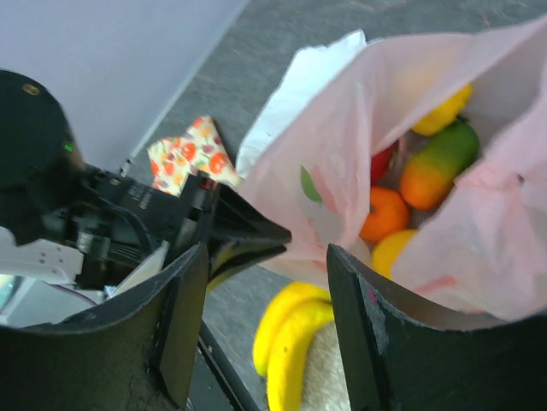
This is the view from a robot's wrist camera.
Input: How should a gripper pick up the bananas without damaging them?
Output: Close gently around the middle of the bananas and lift slowly so the soft fruit isn't bruised.
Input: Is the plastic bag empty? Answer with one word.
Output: No
Input: How far away from the viewer does the mango at (436, 167) sit? No need to be exact.
Output: approximately 39cm
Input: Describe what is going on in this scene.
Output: A pale pink plastic bag lies open on a grey surface, with several colourful fruits inside it. Two yellow bananas lie outside the bag, and a patterned cloth-like item and some white material are behind it. A black robotic gripper reaches in from the left, and two dark gripper fingers show at the bottom.
Input: Of the surface at (420, 171) and the surface at (165, 120), which sits deeper in the scene?
Output: the surface at (165, 120)
Input: Along the viewing direction, how far away is the surface at (289, 15)? No need to be exact.
Output: approximately 65cm
